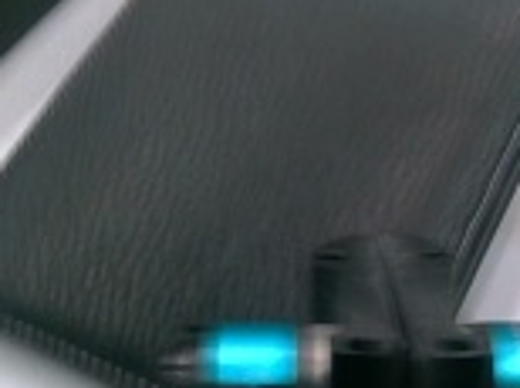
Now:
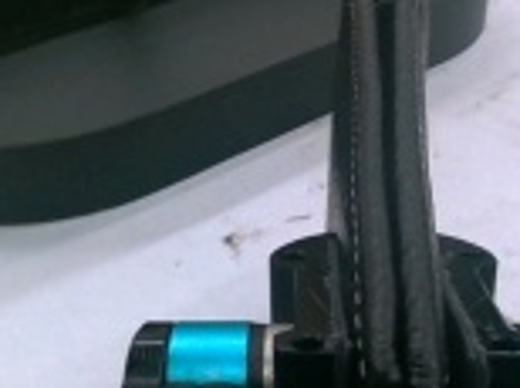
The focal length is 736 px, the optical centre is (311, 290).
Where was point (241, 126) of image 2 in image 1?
out of view
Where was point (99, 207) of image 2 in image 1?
out of view
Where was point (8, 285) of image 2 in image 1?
out of view
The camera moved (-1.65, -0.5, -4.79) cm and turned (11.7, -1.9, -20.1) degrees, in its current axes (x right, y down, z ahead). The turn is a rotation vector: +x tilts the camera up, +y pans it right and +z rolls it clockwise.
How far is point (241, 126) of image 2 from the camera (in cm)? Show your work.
Same point in image 1: out of view, so can't triangulate
Depth by eye ≈ 26.2 cm
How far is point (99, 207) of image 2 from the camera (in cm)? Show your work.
Same point in image 1: out of view, so can't triangulate
Depth by eye ≈ 24.5 cm
